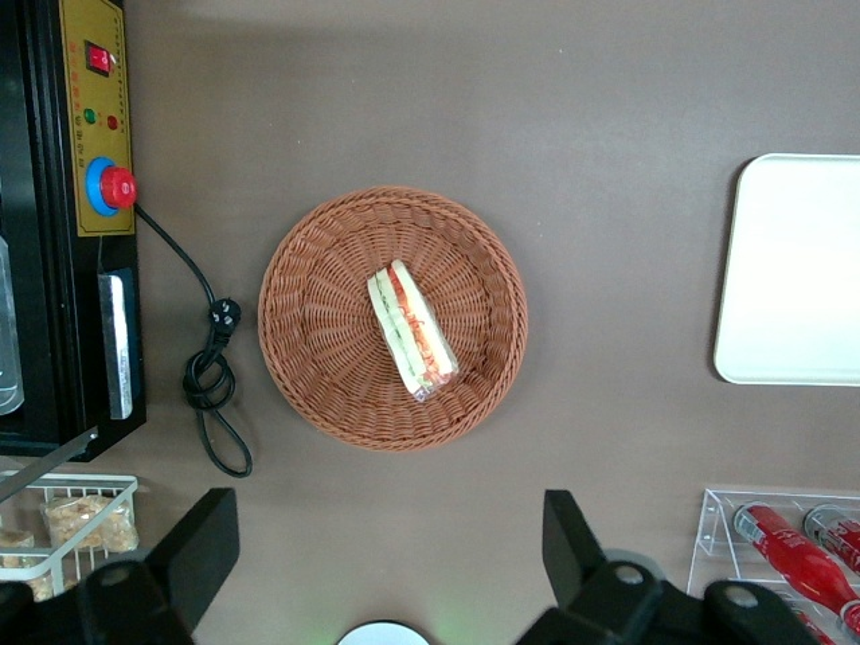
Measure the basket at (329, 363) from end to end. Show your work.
Real size ≈ 28.8 cm
Edge pixels: (260, 319), (526, 319)
Size in pixels = 526 − 260 = 266 px
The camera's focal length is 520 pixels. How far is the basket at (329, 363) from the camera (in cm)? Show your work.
Depth = focal length × real size ÷ size in pixels = 520 × 28.8 ÷ 266 = 56.3 cm
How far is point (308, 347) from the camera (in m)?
0.617
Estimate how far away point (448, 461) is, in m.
0.658
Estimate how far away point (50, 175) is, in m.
0.465
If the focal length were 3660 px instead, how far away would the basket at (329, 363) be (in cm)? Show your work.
Depth = focal length × real size ÷ size in pixels = 3660 × 28.8 ÷ 266 = 396.3 cm
